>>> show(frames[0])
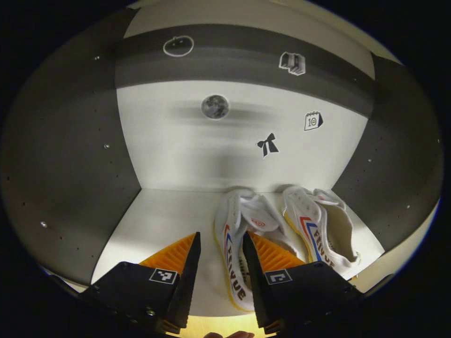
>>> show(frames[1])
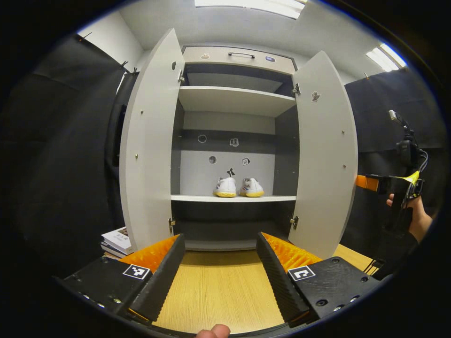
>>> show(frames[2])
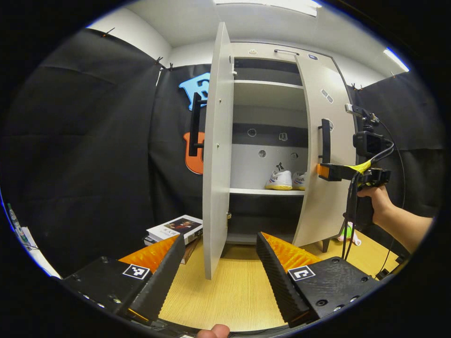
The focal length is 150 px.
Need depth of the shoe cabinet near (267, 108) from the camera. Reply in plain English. From the lens, the shoe cabinet near (267, 108) is about 0.693 m away.
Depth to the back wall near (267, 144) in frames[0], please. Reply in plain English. The depth of the back wall near (267, 144) in frames[0] is 0.250 m.
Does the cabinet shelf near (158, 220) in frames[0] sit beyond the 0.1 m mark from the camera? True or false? true
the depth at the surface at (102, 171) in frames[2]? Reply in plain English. Judging by eye, the surface at (102, 171) in frames[2] is 0.580 m from the camera.
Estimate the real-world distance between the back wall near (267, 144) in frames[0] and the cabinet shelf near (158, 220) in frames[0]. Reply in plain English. The actual distance between the back wall near (267, 144) in frames[0] and the cabinet shelf near (158, 220) in frames[0] is close to 0.239 m.
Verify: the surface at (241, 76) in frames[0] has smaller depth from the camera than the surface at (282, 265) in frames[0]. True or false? false
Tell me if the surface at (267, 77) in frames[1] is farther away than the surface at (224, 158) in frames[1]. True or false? false
